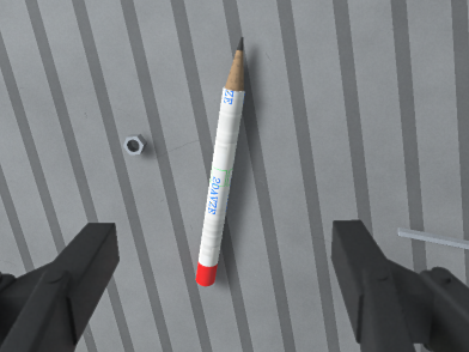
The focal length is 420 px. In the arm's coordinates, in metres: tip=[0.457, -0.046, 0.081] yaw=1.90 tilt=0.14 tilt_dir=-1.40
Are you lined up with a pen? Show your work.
Pen: at (221, 170)
Going straight down, the gripper lands at: (256, 153)
Offset right in the image ≈ -0.016 m
Offset up in the image ≈ -0.006 m
Image right, in the arm's axes = (cos(yaw), sin(yaw)) = (cos(1.90), sin(1.90)) = (-0.323, 0.946)
Image up, in the arm's axes = (-sin(yaw), cos(yaw)) = (-0.946, -0.323)
Move = offset right × image right + offset up × image up = -0.016 × (-0.323, 0.946) + (-0.006) × (-0.946, -0.323) = (0.011, -0.013) m
Goal = tip + move = (0.457, -0.046) + (0.011, -0.013) = (0.468, -0.059) m
Distance to move = √(0.011² + (-0.013)²) = 0.017 m
Lined up (within 0.02 m)? 0.017 < 0.02, so yes
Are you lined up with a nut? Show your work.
Nut: at (129, 145)
Going straight down, the gripper lands at: (256, 153)
Offset right in the image ≈ -0.066 m
Offset up in the image ≈ 0.002 m
Image right, in the arm's axes = (cos(yaw), sin(yaw)) = (cos(1.90), sin(1.90)) = (-0.323, 0.946)
Image up, in the arm's axes = (-sin(yaw), cos(yaw)) = (-0.946, -0.323)
Move = offset right × image right + offset up × image up = -0.066 × (-0.323, 0.946) + 0.002 × (-0.946, -0.323) = (0.019, -0.063) m
Goal = tip + move = (0.457, -0.046) + (0.019, -0.063) = (0.476, -0.109) m
Distance to move = √(0.019² + (-0.063)²) = 0.066 m
Lined up (within 0.02 m)? 0.066 ≥ 0.02, so no
